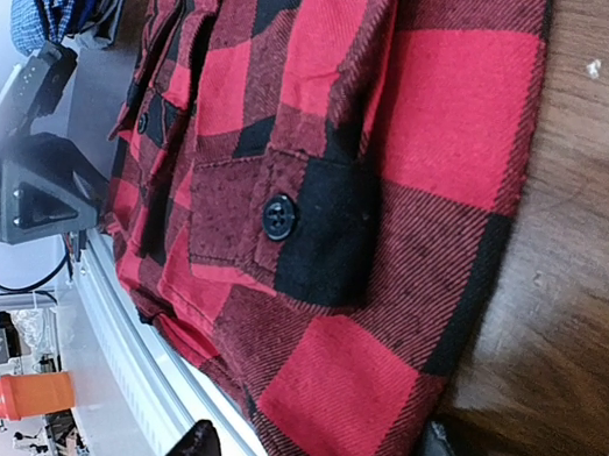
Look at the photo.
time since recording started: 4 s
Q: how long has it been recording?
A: 4 s
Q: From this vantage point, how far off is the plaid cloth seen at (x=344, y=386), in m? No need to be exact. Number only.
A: 0.10
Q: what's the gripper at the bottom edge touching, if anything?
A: looks like the checked fabric
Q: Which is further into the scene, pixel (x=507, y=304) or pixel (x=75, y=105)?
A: pixel (x=75, y=105)
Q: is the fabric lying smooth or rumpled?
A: rumpled, with folds
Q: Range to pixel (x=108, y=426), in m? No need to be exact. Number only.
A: 0.38
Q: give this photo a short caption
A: red and black plaid shirt on a table
